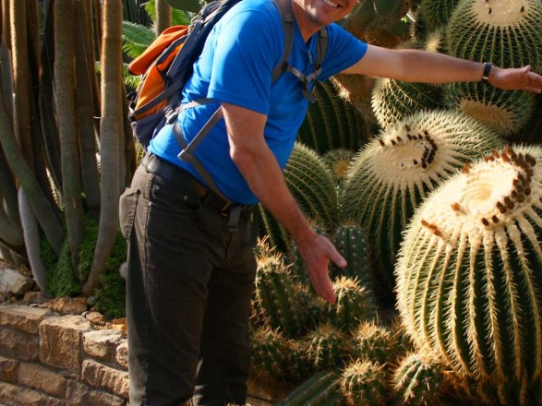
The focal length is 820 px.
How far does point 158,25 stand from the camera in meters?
4.22

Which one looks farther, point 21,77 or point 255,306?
point 21,77

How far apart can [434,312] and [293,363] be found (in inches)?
25.7

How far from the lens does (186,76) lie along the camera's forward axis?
2.53 metres

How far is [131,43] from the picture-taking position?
675cm

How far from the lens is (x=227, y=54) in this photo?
2213 millimetres

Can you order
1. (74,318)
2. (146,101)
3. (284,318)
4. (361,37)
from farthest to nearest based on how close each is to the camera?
(361,37) → (74,318) → (284,318) → (146,101)

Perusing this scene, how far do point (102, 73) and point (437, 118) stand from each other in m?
1.54

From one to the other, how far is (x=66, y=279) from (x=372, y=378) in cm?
196

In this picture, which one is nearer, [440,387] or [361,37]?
[440,387]

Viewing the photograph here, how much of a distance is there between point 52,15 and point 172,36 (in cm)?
205

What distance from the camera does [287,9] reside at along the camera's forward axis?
2.36 meters

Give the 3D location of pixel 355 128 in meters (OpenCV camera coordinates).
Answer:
(0.50, -0.44, 4.84)

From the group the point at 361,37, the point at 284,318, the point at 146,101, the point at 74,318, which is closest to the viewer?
the point at 146,101

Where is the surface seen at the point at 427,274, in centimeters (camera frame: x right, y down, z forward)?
(51, 23, 268)

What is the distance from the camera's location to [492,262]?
2.51 meters

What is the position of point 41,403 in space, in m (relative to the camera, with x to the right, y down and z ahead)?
(-1.07, 0.93, 3.94)

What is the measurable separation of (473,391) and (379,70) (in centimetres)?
114

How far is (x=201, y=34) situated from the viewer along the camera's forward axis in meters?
2.48

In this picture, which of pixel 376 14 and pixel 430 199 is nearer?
pixel 430 199

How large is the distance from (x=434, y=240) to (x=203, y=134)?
0.85 m

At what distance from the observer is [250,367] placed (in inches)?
124

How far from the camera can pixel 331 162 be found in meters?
4.44
